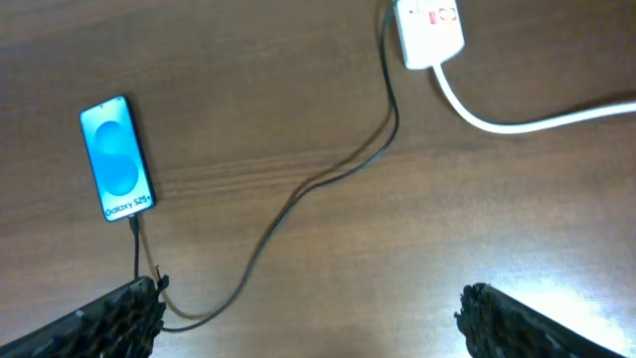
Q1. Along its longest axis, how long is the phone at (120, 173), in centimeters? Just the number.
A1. 15.8

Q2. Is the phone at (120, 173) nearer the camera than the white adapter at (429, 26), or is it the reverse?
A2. white adapter

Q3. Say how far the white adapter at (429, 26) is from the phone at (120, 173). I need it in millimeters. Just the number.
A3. 426

